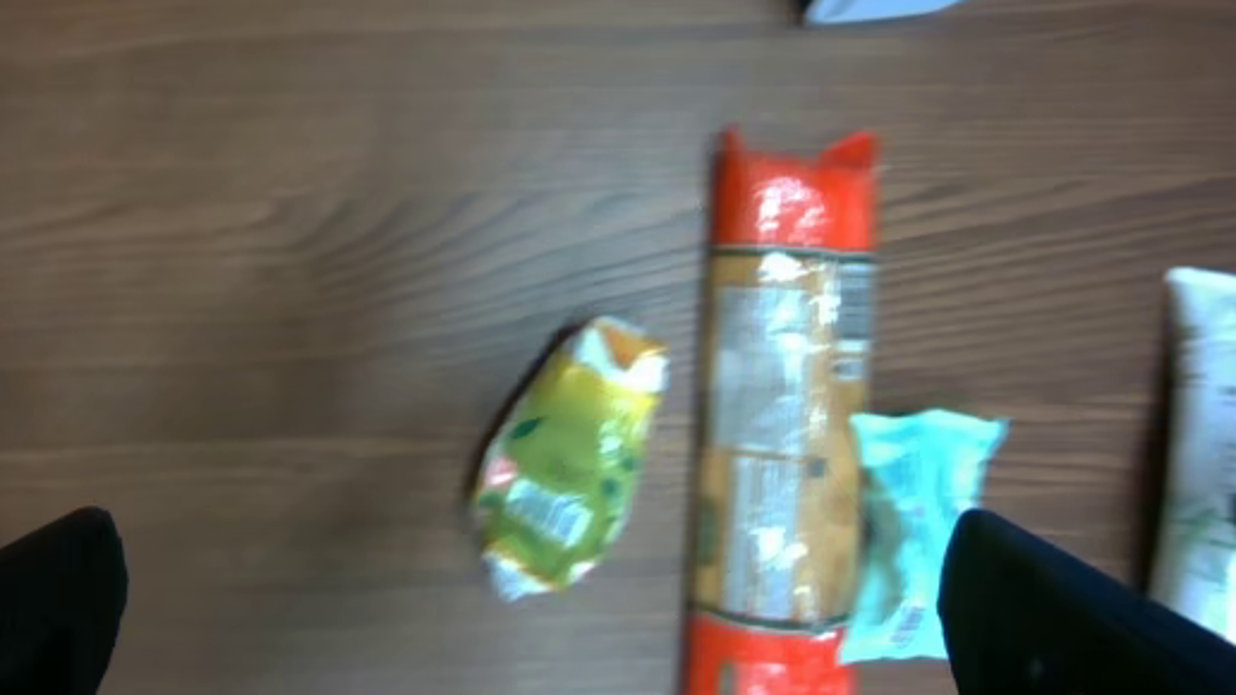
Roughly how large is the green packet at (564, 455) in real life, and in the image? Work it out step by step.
True size ≈ 13.3 cm
Edges: (522, 594), (607, 317)
Apparent size = √((607 - 522)² + (594 - 317)²) = 290 px
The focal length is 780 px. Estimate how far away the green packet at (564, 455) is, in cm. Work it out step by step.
Distance from the camera = focal length · true size / apparent size = 780 · 13.3 / 290 = 35.8 cm
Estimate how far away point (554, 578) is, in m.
0.36
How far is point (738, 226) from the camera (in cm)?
38.9
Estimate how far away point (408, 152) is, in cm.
41.3
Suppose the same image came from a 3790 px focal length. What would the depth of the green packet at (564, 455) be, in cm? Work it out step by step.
Distance from the camera = focal length · true size / apparent size = 3790 · 13.3 / 290 = 173.8 cm
